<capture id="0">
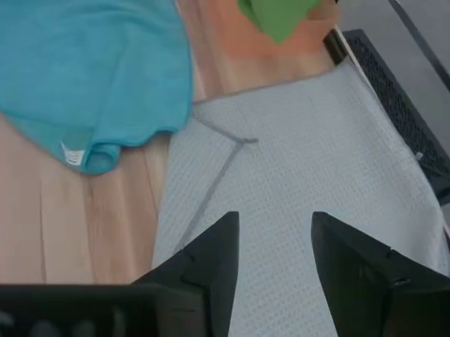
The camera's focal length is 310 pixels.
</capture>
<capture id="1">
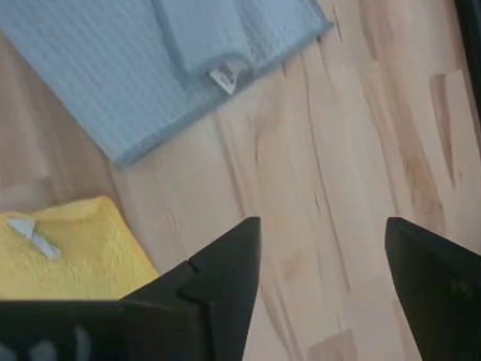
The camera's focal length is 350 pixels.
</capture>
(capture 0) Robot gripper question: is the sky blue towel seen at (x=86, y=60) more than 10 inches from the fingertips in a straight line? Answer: yes
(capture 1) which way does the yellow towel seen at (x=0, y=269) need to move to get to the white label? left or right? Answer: right
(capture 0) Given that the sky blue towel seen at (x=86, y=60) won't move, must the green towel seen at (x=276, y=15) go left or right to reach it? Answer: left
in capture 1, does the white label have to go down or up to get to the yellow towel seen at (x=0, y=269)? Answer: down
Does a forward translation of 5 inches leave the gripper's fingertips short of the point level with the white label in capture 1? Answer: yes
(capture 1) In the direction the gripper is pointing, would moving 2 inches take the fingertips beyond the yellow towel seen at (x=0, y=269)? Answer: no
